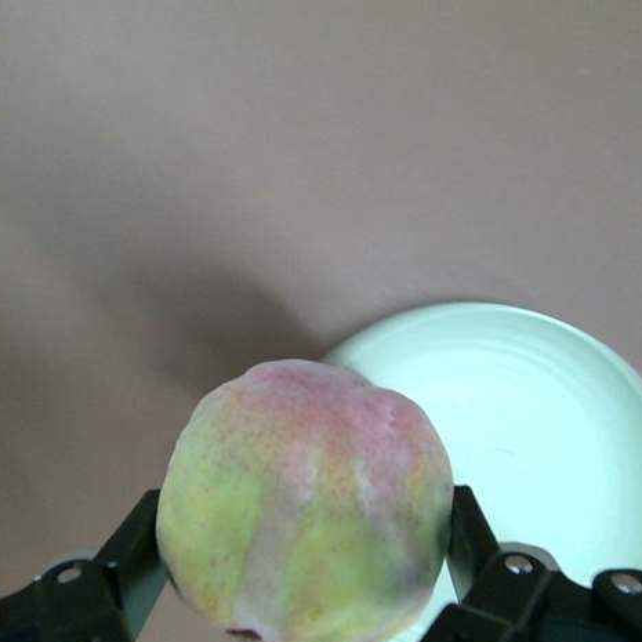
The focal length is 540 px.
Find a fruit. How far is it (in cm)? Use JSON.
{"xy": [305, 510], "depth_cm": 12.0}
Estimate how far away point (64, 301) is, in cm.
29.7
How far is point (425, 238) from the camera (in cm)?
30.1
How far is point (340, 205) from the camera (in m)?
0.301
